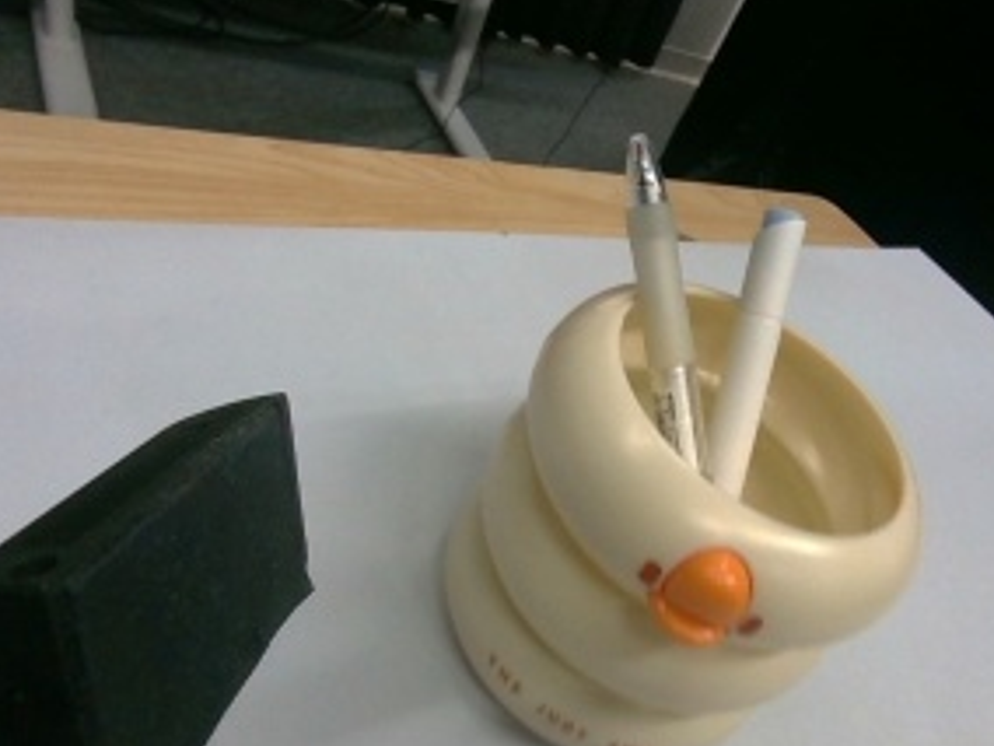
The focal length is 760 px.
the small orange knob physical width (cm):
2
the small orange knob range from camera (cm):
15
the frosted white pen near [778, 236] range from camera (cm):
19
